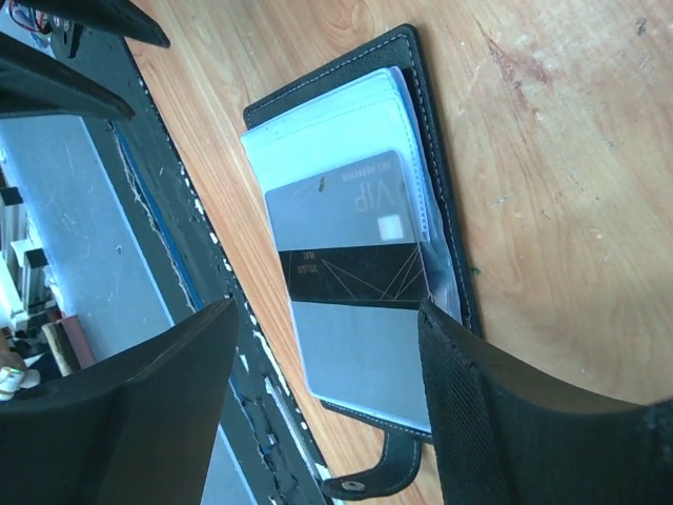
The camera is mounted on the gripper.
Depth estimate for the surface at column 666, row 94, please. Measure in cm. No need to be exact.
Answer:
It's roughly 11 centimetres from the lens.
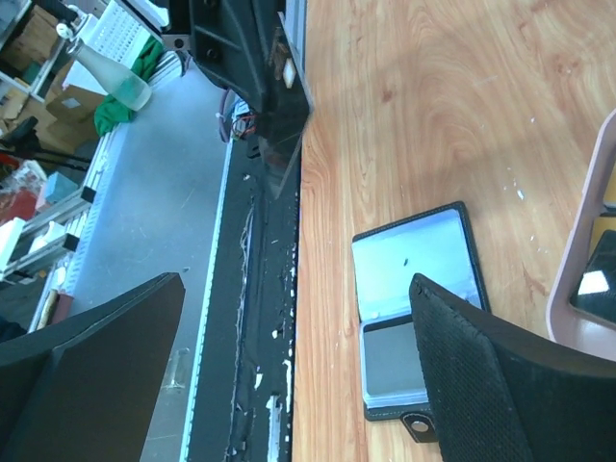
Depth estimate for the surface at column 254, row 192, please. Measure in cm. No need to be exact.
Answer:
It's roughly 51 centimetres from the lens.
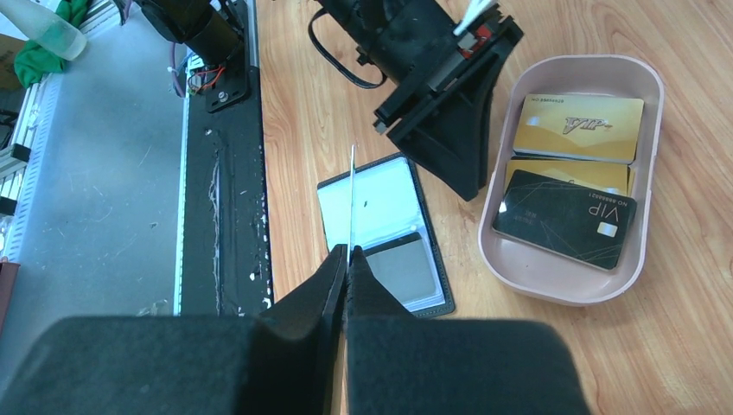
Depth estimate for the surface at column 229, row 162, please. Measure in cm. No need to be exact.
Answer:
It's roughly 47 centimetres from the lens.
